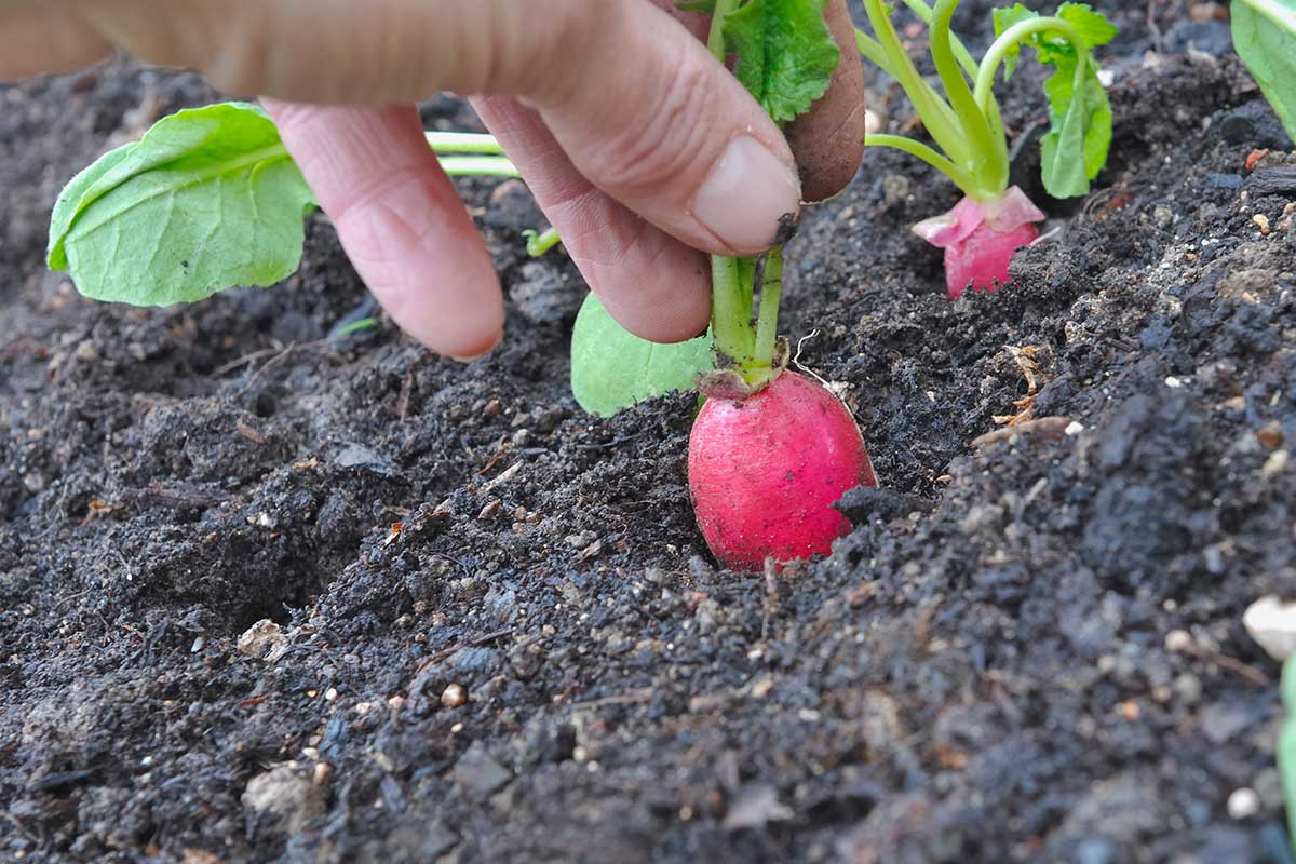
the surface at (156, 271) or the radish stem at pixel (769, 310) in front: radish stem at pixel (769, 310)
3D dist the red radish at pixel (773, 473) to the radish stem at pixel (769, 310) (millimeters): 26
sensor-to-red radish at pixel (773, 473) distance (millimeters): 246
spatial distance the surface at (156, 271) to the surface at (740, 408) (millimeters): 120
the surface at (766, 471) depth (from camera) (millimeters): 246
